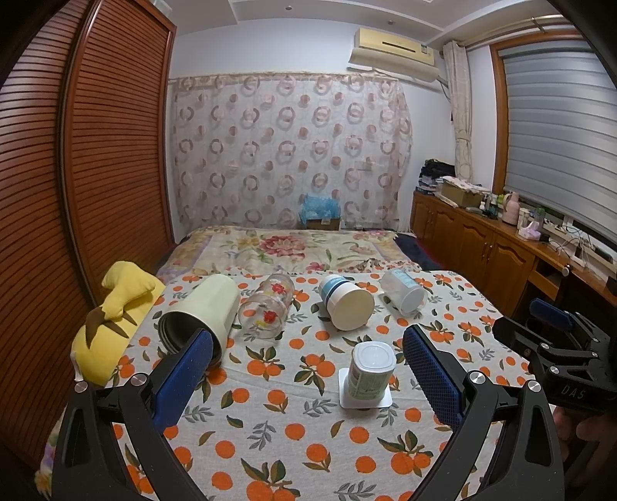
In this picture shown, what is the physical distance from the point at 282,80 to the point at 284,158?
774mm

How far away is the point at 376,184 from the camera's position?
84.18 inches

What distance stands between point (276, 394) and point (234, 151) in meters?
2.146

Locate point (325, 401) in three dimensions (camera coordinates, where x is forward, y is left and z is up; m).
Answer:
(0.239, -0.020, -0.160)

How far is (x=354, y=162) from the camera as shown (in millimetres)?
2065

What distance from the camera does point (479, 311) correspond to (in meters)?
0.382

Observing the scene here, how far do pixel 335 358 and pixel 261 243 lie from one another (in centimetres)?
113.7

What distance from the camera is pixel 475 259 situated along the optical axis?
1385mm

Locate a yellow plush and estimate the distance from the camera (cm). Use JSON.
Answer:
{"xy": [112, 324], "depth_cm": 41.1}

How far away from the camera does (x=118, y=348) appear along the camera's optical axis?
384mm

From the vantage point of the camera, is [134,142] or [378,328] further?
[134,142]

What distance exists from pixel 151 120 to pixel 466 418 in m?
1.419

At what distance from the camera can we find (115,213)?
2.373 feet

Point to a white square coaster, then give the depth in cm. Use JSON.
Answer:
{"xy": [356, 403], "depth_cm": 23.4}

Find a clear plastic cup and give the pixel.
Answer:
(402, 291)

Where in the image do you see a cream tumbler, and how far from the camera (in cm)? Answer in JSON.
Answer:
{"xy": [201, 314], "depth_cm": 24.6}

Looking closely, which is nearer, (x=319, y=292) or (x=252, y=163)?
(x=319, y=292)

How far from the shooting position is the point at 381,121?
188.4 centimetres

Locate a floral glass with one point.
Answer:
(266, 310)

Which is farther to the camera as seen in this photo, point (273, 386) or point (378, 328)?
point (378, 328)

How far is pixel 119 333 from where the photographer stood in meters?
0.413

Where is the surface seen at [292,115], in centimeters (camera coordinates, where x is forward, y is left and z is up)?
(184.3, 14.6, 132.4)
